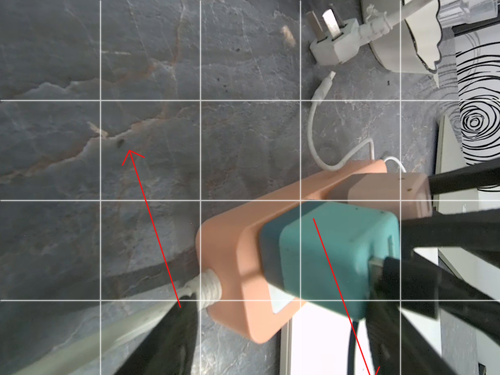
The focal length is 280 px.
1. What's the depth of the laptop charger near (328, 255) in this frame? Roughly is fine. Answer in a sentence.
From the viewpoint of this photo, the laptop charger near (328, 255) is 10 cm away.
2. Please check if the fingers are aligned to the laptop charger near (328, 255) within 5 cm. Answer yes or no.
Yes.
